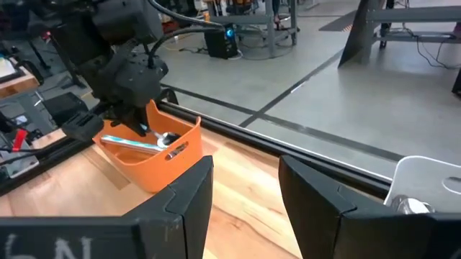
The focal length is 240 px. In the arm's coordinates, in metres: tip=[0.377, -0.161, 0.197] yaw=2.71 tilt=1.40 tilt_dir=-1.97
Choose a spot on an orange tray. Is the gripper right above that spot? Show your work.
Orange tray: at (153, 170)
Spot straight below the gripper: below the image
Offset right in the image: about -0.151 m
Offset up in the image: about 0.180 m
Image right, in the arm's axes = (cos(yaw), sin(yaw)) = (cos(2.71), sin(2.71)) = (-0.908, 0.418)
Image up, in the arm's axes = (-sin(yaw), cos(yaw)) = (-0.418, -0.908)
Move = offset right * image right + offset up * image up = -0.151 * (-0.908, 0.418) + 0.180 * (-0.418, -0.908) = (0.062, -0.227) m
Goal = tip + move = (0.377, -0.161) + (0.062, -0.227) = (0.439, -0.388) m
Length of the move = sqrt(0.062^2 + (-0.227)^2) = 0.235 m
Lined up (within 0.02 m)? 0.235 >= 0.02, so no
